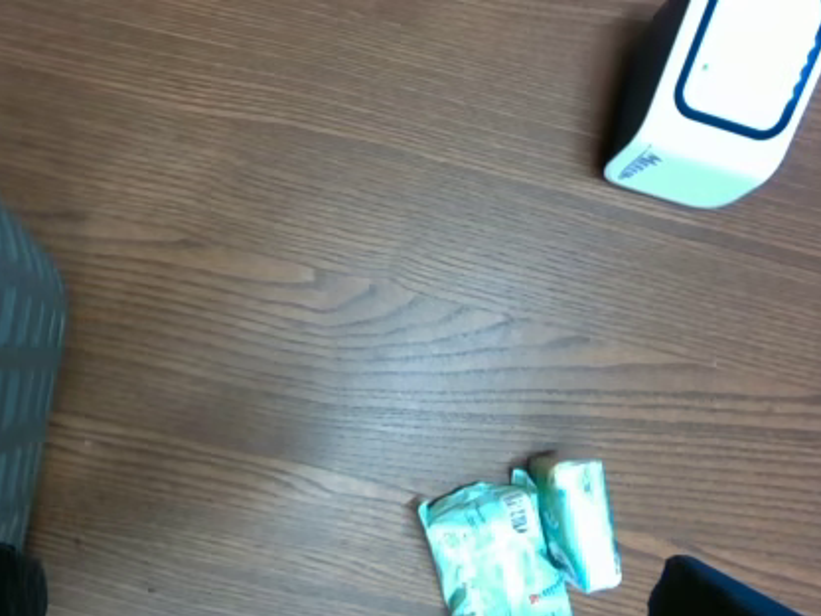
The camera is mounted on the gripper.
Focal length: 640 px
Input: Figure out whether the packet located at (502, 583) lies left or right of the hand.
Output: right
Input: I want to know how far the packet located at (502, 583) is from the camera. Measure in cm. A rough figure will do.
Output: approximately 39 centimetres
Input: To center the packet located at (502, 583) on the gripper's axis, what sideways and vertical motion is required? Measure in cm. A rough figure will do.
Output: right 10 centimetres, then down 22 centimetres
